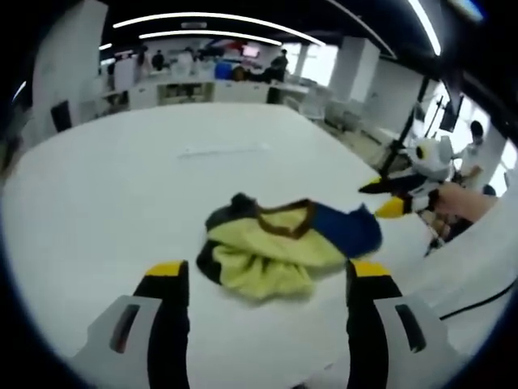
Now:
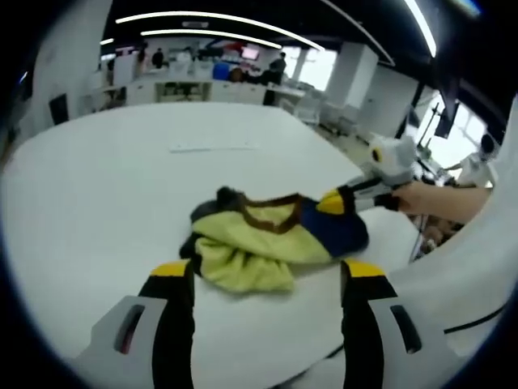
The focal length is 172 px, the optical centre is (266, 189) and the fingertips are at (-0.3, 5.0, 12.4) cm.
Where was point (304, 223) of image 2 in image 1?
[317, 227]
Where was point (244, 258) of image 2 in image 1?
[263, 264]
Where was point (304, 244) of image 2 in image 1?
[320, 247]
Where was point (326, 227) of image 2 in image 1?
[340, 230]
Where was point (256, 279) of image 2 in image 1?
[276, 284]
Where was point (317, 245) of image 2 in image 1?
[332, 248]
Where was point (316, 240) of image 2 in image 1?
[330, 243]
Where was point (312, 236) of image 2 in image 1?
[326, 239]
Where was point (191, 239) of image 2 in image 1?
[207, 247]
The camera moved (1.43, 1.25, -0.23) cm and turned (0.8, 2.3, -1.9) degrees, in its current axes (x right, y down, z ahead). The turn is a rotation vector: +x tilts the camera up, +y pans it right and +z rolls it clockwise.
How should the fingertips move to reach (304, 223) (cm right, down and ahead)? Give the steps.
Same point in image 1: (317, 227)
Lens distortion: small
Without the rotation = (317, 227) rotated by (-0.8, -2.3, 1.9) degrees = (308, 231)
Parallax in y = 231 - 223 = 8 px, too small to triangulate
Depth by eye: about 28.6 cm
Right of the camera: about 6.5 cm
Down from the camera: about 5.7 cm
From the fingertips = (right, down, depth) - fingertips = (6.5, 5.7, 28.6) - (-0.3, 5.0, 12.4) = (6.8, 0.7, 16.2) cm
Would closing now pinch that exact spot? no
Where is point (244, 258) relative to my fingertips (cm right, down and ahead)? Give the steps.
Same point in image 1: (263, 264)
Lens distortion: small
Without the rotation = (263, 264) rotated by (-0.8, -2.3, 1.9) degrees = (253, 267)
Parallax in x = 253 - 244 = 9 px, too small to triangulate
Depth by eye: about 23.6 cm
Right of the camera: about -3.2 cm
Down from the camera: about 10.1 cm
From the fingertips = (right, down, depth) - fingertips = (-3.2, 10.1, 23.6) - (-0.3, 5.0, 12.4) = (-2.9, 5.1, 11.2) cm
Would closing now pinch that exact spot? no
